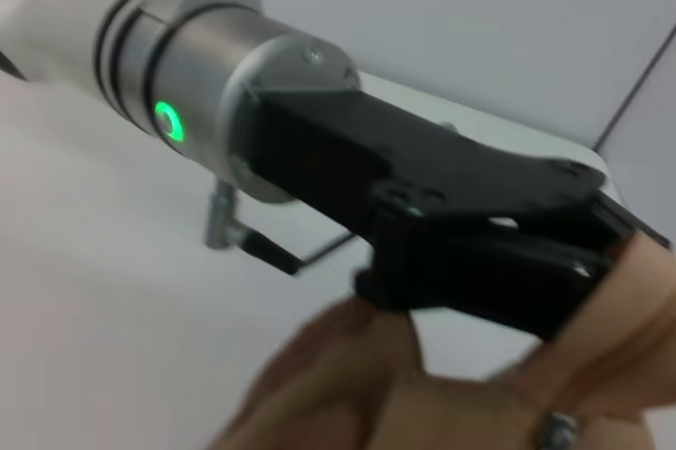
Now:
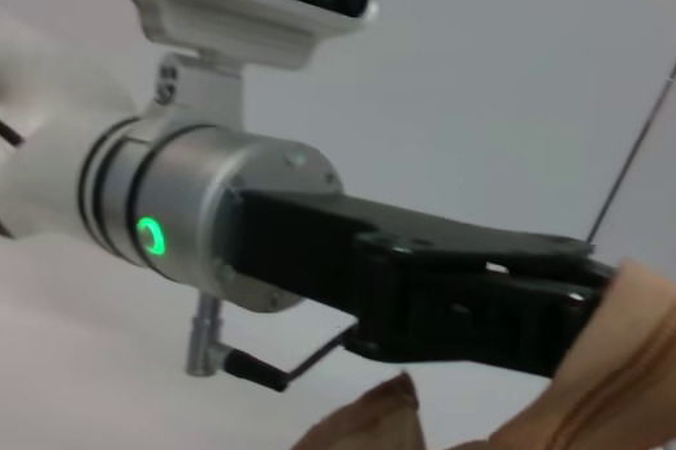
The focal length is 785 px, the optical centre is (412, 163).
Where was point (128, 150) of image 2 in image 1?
[145, 25]
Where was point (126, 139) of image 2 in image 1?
[144, 13]
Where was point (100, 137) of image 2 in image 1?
[119, 0]
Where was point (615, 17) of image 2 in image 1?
out of view
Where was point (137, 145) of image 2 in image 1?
[155, 22]
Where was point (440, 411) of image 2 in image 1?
hidden
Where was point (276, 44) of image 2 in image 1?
out of view
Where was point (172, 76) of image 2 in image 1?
out of view
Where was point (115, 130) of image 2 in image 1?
out of view
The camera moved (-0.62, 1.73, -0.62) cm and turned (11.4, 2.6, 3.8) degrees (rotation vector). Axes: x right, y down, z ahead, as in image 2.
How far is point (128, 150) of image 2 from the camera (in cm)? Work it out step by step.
Same point in image 1: (145, 25)
Lens distortion: small
Without the rotation = (145, 25) rotated by (-11.4, -2.6, -3.8) degrees = (105, 201)
Disparity in y = 201 - 150 = 51 px
Pixels from centre = 201 - 163 = 38 px
Depth = (focal length * move down - pixels from centre * move ahead) / disparity = (785 * 1.73 - 38 * (-0.62)) / 51 = (1358.05 - (-23.56)) / 51 = 1381.61 / 51 = 27.1 cm
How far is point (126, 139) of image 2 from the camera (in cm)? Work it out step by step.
Same point in image 1: (144, 13)
Lens distortion: small
Without the rotation = (144, 13) rotated by (-11.4, -2.6, -3.8) degrees = (104, 189)
Disparity in y = 189 - 139 = 50 px
Pixels from centre = 189 - 163 = 26 px
Depth = (focal length * move down - pixels from centre * move ahead) / disparity = (785 * 1.73 - 26 * (-0.62)) / 50 = (1358.05 - (-16.12)) / 50 = 1374.17 / 50 = 27.5 cm
